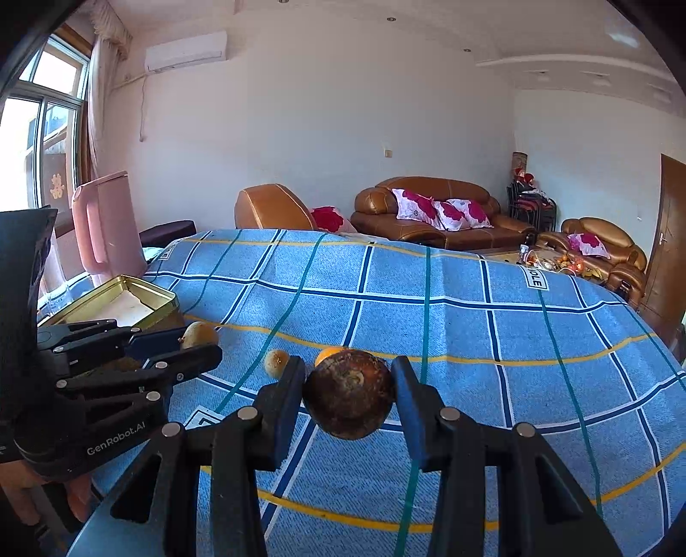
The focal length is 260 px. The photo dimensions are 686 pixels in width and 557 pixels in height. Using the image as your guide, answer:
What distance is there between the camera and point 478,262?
316 mm

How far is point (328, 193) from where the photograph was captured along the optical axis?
2555 mm

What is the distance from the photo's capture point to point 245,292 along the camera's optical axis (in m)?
0.332

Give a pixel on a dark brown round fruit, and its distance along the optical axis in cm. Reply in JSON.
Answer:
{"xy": [350, 394], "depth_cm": 10.3}

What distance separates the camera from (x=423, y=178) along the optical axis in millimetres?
2688

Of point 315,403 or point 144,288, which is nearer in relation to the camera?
point 315,403

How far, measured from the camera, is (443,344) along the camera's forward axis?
0.800 feet

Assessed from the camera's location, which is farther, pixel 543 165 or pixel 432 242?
pixel 543 165

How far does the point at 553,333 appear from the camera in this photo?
0.755 ft

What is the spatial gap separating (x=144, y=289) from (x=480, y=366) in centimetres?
43.0

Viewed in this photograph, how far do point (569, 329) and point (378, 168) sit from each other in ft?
9.139

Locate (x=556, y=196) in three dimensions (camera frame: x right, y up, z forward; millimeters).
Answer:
(3121, 1471, 2764)

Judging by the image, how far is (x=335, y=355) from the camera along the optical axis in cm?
11.6

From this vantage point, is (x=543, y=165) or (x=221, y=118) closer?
(x=221, y=118)

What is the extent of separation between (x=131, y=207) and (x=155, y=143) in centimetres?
219.4

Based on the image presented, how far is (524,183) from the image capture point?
290.6 centimetres

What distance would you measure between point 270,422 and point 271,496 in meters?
0.099

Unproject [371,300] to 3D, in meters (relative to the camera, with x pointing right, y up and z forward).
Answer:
(0.029, -0.007, 0.304)
